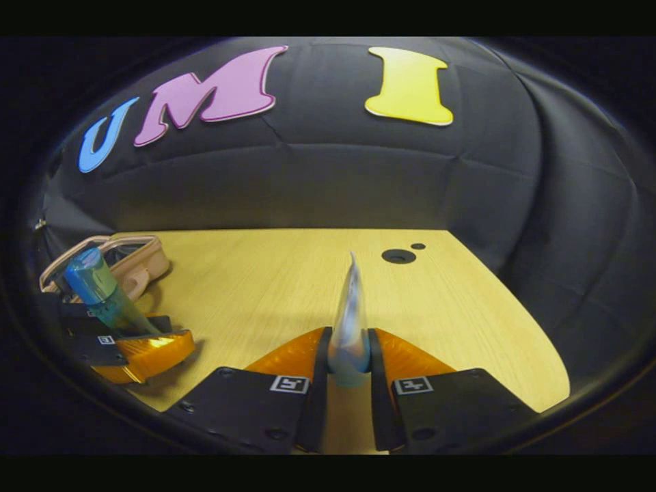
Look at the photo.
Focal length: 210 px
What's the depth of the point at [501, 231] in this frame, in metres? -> 0.399m.
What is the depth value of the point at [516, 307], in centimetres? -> 17.7cm.
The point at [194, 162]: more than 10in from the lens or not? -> Yes.
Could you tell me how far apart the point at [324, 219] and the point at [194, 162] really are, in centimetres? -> 36.8cm.
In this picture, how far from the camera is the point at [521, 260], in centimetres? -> 37.5cm.
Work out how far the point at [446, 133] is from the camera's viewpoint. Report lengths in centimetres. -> 28.4cm.
